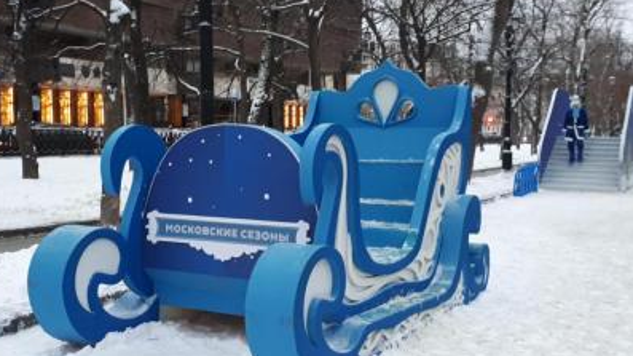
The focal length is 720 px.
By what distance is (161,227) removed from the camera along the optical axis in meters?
5.03

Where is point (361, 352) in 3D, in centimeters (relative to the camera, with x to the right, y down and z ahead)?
(28, 109, 451)

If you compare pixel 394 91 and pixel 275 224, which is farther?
pixel 394 91

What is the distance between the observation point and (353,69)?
35.8 m

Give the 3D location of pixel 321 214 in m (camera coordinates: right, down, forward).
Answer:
(0.03, 0.22, 4.38)

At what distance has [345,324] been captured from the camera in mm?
4460

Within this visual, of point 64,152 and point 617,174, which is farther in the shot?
point 64,152

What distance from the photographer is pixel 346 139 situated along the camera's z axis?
175 inches

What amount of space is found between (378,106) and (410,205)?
120cm

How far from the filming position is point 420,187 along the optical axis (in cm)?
581

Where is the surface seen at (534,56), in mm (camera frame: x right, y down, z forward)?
(12668, -7051, 42430)

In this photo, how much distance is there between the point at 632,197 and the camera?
17.7m

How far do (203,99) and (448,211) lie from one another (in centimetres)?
537

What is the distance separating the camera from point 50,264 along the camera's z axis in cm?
450

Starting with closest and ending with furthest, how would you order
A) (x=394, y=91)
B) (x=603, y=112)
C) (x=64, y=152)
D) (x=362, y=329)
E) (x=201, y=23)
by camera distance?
(x=362, y=329) → (x=394, y=91) → (x=201, y=23) → (x=64, y=152) → (x=603, y=112)

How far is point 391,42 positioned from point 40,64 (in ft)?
39.8

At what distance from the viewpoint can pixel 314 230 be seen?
452cm

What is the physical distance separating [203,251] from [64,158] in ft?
83.3

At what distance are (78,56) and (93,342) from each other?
41714 millimetres

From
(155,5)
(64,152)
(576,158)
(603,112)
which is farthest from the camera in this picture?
(603,112)

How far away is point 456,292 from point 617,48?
53.2 meters

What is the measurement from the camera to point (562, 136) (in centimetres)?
2258

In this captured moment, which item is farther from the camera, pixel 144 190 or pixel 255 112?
pixel 255 112
